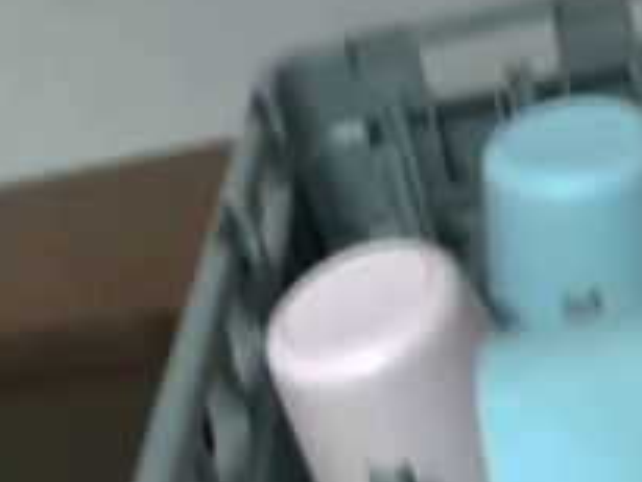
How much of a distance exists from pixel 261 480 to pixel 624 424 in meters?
0.135

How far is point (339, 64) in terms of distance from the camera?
460 mm

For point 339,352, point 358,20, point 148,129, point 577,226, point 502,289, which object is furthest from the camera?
point 148,129

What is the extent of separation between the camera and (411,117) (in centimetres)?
46.4

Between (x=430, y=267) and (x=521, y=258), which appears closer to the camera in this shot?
(x=430, y=267)

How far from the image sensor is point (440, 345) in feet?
0.820

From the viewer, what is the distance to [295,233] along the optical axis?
41.2 centimetres

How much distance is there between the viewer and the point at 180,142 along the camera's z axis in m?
0.644

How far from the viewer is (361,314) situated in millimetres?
262

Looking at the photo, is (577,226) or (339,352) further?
(577,226)

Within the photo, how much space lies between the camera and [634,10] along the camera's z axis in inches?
18.27

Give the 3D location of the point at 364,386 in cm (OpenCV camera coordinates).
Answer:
(1.1, 3.4, 24.8)

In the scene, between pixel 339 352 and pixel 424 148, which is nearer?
pixel 339 352

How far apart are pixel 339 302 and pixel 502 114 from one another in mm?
218

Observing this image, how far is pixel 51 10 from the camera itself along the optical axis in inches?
23.86

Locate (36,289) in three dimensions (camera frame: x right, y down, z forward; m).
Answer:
(-0.149, 0.024, 0.546)

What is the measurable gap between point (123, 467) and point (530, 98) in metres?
0.217

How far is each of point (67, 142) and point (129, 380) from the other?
0.250 m

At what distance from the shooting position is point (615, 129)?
30.3cm

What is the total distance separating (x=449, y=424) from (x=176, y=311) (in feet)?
0.850

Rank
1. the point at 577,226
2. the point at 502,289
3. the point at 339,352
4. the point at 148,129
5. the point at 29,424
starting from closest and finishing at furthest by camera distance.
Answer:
the point at 339,352 < the point at 577,226 < the point at 502,289 < the point at 29,424 < the point at 148,129

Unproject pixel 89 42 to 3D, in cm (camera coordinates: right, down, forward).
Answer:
(-14.0, -12.1, 61.5)

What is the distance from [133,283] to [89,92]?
0.164 meters
